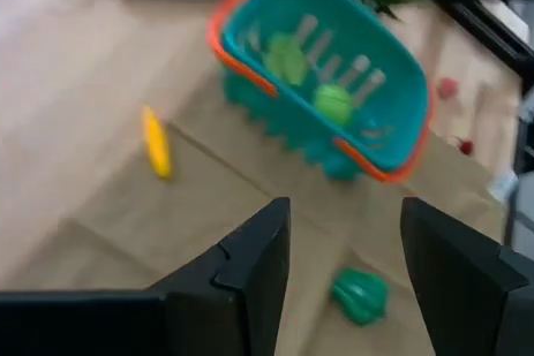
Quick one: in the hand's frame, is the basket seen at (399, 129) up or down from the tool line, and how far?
Down 7 centimeters.
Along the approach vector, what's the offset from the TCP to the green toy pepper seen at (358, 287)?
20 centimeters.
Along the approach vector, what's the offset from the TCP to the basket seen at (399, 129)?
32 centimeters.
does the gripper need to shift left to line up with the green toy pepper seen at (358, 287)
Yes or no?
No.
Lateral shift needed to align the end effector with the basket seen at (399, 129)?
Right 8 centimeters.
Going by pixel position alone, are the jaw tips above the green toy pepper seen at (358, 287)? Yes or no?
Yes.
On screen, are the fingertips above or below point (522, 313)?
Above.
